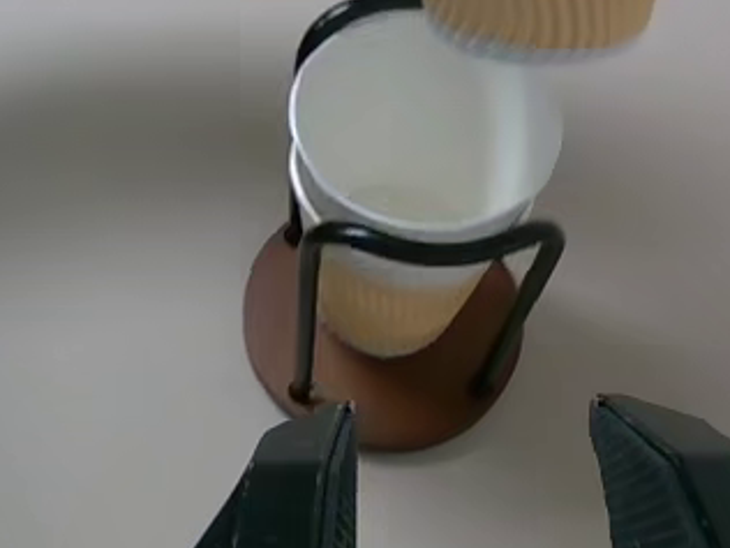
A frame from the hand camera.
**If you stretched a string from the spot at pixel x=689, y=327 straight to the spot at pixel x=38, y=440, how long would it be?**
Just about 9.4 in.

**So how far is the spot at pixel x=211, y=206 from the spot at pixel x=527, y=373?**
I'd say 5.2 in.

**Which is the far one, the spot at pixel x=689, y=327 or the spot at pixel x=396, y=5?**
The spot at pixel x=689, y=327 is further.

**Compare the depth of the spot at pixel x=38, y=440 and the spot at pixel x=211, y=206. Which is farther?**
The spot at pixel x=211, y=206 is further away.

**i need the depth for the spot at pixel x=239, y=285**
13.0 in.

